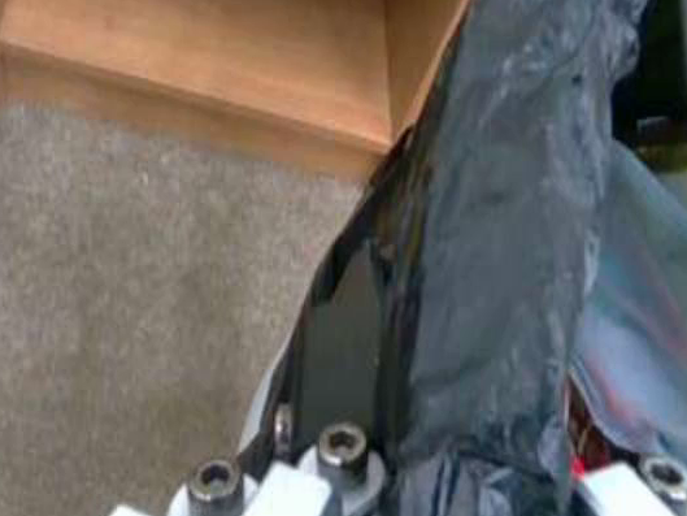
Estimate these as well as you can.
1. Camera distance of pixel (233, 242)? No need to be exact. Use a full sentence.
The camera is separated from pixel (233, 242) by 24 inches.
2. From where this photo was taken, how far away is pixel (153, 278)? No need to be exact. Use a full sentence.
From the lens, pixel (153, 278) is about 23 inches away.
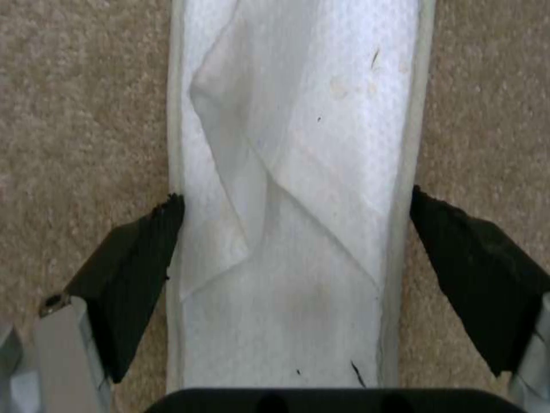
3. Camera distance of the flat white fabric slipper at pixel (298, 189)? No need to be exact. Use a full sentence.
The camera is separated from the flat white fabric slipper at pixel (298, 189) by 5 inches.
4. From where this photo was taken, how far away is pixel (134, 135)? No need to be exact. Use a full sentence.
From the lens, pixel (134, 135) is about 5 inches away.
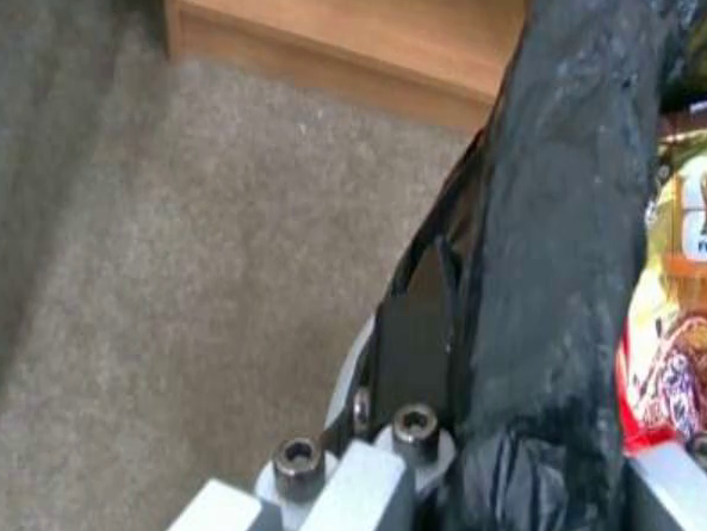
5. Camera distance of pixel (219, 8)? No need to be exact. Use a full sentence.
The camera is separated from pixel (219, 8) by 23 inches.
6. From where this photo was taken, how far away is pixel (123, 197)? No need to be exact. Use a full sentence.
From the lens, pixel (123, 197) is about 23 inches away.
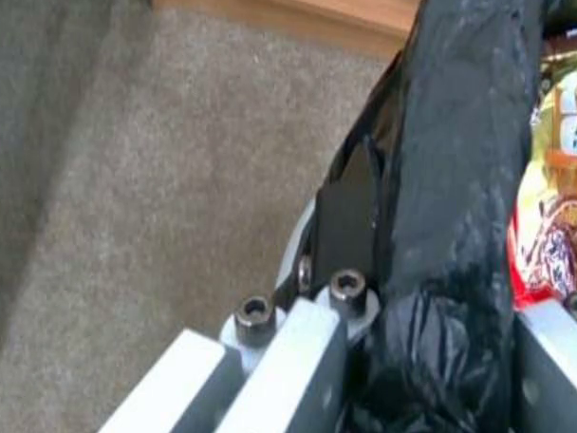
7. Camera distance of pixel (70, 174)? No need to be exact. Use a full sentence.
The camera is separated from pixel (70, 174) by 22 inches.
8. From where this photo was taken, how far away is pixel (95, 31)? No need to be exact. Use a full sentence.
From the lens, pixel (95, 31) is about 24 inches away.
